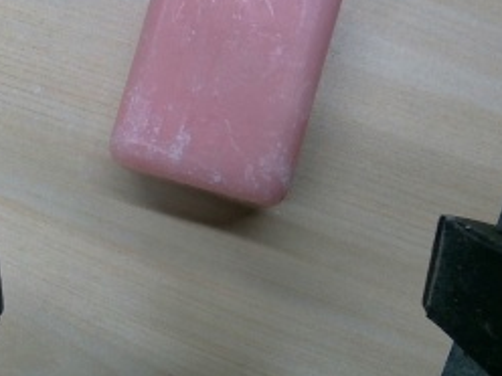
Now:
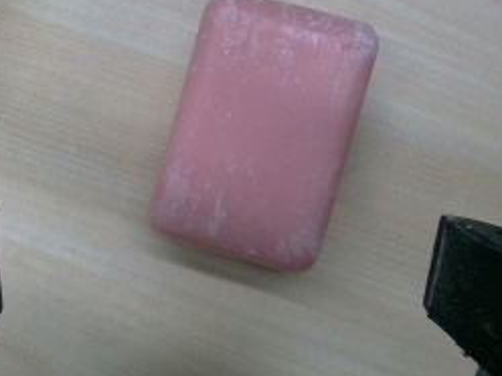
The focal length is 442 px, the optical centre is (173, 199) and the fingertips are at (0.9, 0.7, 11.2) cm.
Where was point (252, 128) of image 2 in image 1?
[218, 47]
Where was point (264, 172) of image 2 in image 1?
[230, 92]
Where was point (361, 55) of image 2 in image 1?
out of view
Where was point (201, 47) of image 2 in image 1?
out of view
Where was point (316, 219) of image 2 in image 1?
[286, 142]
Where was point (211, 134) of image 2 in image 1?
[174, 53]
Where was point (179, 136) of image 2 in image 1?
[141, 57]
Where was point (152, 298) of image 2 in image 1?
[119, 244]
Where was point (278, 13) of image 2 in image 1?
out of view
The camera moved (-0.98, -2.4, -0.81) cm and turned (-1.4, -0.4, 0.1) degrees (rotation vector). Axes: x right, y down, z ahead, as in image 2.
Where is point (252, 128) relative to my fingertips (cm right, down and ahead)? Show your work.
In image 1: (218, 47)
Lens distortion: small
Corrected for the turn = (218, 47) rotated by (1.4, 0.4, -0.1) degrees = (221, 35)
Shift in y = 35 − 128 = -93 px
Pixels from centre = 35 − 199 = -164 px
Depth = (focal length × move down − pixels from centre × move ahead) ÷ shift = (442 × (-2.4) − (-164) × (-0.81)) ÷ (-93) = (-1060.8 − 132.84) ÷ (-93) = -1193.64 ÷ (-93) = 12.8 cm
Right of the camera = (x − centre x) × depth ÷ focal length = (252 − 173) × 12.8 ÷ 442 = 2.3 cm
Down from the camera = (y − centre y) × depth ÷ focal length = (128 − 199) × 12.8 ÷ 442 = -2.1 cm
Offset = (right, down, depth) − fingertips = (2.3, -2.1, 12.8) − (0.9, 0.7, 11.2) = (1.4, -2.8, 1.6) cm
Would the fingertips close on that exact spot? no
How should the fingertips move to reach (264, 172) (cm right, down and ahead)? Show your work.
In image 1: (230, 92)
Lens distortion: small
Corrected for the turn = (230, 92) rotated by (1.4, 0.4, -0.1) degrees = (233, 80)
Shift in y = 80 − 172 = -92 px
Pixels from centre = 80 − 199 = -119 px
Depth = (focal length × move down − pixels from centre × move ahead) ÷ shift = (442 × (-2.4) − (-119) × (-0.81)) ÷ (-92) = (-1060.8 − 96.39) ÷ (-92) = -1157.19 ÷ (-92) = 12.6 cm
Right of the camera = (x − centre x) × depth ÷ focal length = (264 − 173) × 12.6 ÷ 442 = 2.6 cm
Down from the camera = (y − centre y) × depth ÷ focal length = (172 − 199) × 12.6 ÷ 442 = -0.8 cm
Offset = (right, down, depth) − fingertips = (2.6, -0.8, 12.6) − (0.9, 0.7, 11.2) = (1.7, -1.5, 1.4) cm
Would the fingertips close on that exact spot? no
